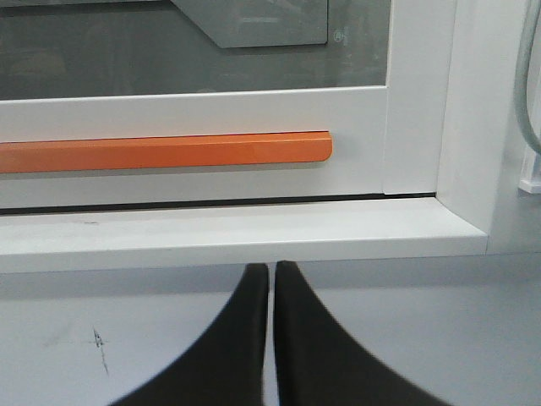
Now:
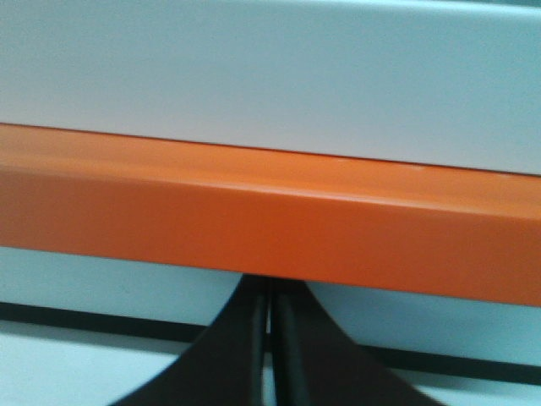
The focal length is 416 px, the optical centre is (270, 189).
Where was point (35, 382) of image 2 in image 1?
[148, 223]
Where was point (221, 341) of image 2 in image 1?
on the gripper
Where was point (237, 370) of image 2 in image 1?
on the gripper
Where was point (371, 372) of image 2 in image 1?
on the gripper
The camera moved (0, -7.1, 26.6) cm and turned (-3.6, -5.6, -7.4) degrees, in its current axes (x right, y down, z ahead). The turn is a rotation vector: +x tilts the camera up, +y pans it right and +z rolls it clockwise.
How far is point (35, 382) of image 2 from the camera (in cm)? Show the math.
Same point in image 1: (148, 223)
Lens distortion: small
Corrected for the turn = (148, 223) rotated by (3.6, 5.6, 7.4) degrees = (190, 183)
Disparity in y = 183 - 382 = -199 px
Pixels from centre = 183 - 189 = -6 px
Depth = (focal length * move down - pixels from centre * move ahead) / disparity = (416 * (-7.1) - (-6) * 26.6) / (-199) = (-2953.6 - (-159.6)) / (-199) = -2794 / (-199) = 14.0 cm
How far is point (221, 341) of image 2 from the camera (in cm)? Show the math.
Same point in image 1: it moves with the camera, so can't triangulate
Depth: about 7.7 cm
